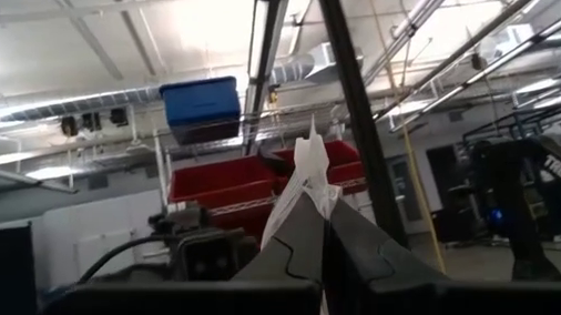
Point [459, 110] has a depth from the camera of 566.8cm.
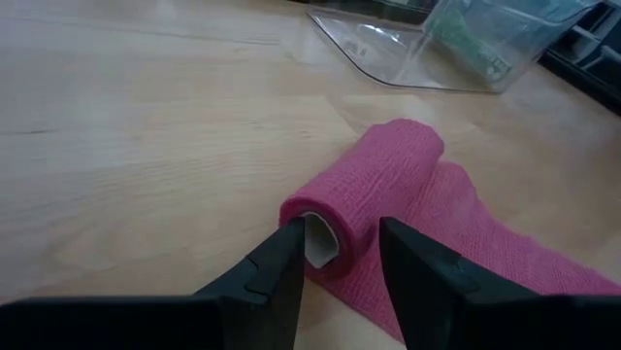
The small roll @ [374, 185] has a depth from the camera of 12.7cm.
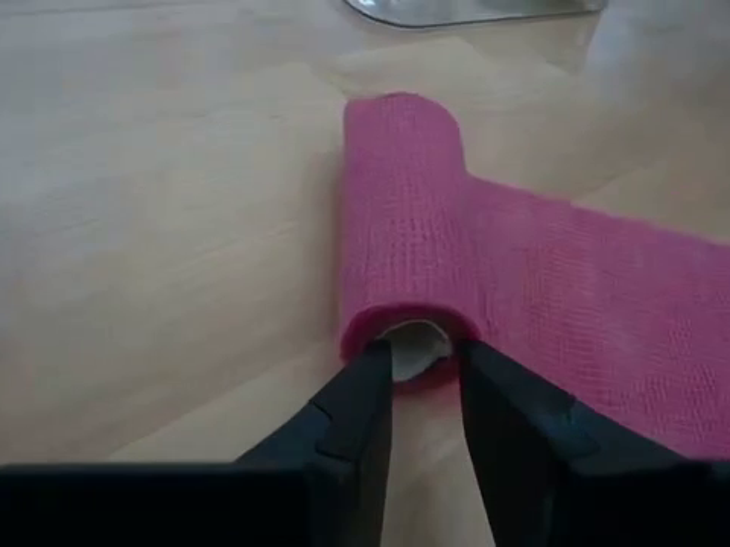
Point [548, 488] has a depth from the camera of 6.3cm.
